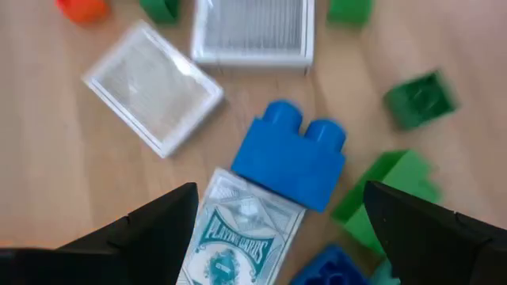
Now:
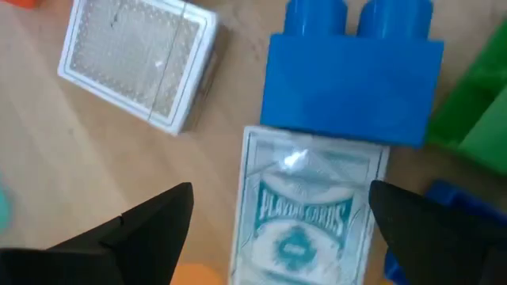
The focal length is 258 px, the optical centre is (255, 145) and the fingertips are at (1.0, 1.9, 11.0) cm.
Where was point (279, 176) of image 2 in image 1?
[229, 210]
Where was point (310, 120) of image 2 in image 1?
[263, 176]
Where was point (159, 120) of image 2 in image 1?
[153, 143]
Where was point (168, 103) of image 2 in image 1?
[165, 133]
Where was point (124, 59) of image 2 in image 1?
[145, 93]
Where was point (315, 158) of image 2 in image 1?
[257, 203]
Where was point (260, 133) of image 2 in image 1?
[225, 175]
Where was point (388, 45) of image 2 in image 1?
[318, 148]
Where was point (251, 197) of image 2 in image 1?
[204, 219]
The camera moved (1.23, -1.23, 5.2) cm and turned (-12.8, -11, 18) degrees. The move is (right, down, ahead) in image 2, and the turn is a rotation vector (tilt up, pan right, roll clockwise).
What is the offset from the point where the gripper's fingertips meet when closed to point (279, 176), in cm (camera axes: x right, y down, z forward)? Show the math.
In image 1: (229, 210)
Lens distortion: small
Corrected for the turn = (229, 210) rotated by (12.8, 11, -18) degrees = (290, 149)
Shift in y = 149 - 176 = -27 px
Pixels from centre = 149 - 145 = 4 px
Depth = (focal length · move down - pixels from centre · move ahead) / shift = (258 · (-1.23) - 4 · 5.2) / (-27) = (-317.34 - 20.8) / (-27) = -338.14 / (-27) = 12.5 cm
Right of the camera = (x - centre x) · depth / focal length = (279 - 255) · 12.5 / 258 = 1.2 cm
Down from the camera = (y - centre y) · depth / focal length = (176 - 145) · 12.5 / 258 = 1.5 cm
From the fingertips = (right, down, depth) - fingertips = (1.2, 1.5, 12.5) - (1.0, 1.9, 11.0) = (0.2, -0.4, 1.5) cm
Would the fingertips close on that exact spot? no
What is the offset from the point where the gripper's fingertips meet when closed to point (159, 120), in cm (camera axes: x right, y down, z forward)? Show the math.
In image 1: (153, 143)
Lens distortion: small
Corrected for the turn = (153, 143) rotated by (12.8, 11, -18) degrees = (201, 110)
Shift in x = 201 - 159 = 42 px
Pixels from centre = 201 - 255 = -54 px
Depth = (focal length · move right - pixels from centre · move ahead) / shift = (258 · 1.23 - (-54) · 5.2) / 42 = (317.34 - (-280.8)) / 42 = 598.14 / 42 = 14.2 cm
Right of the camera = (x - centre x) · depth / focal length = (159 - 255) · 14.2 / 258 = -5.3 cm
Down from the camera = (y - centre y) · depth / focal length = (120 - 145) · 14.2 / 258 = -1.4 cm
From the fingertips = (right, down, depth) - fingertips = (-5.3, -1.4, 14.2) - (1.0, 1.9, 11.0) = (-6.3, -3.3, 3.2) cm
Would the fingertips close on that exact spot? no
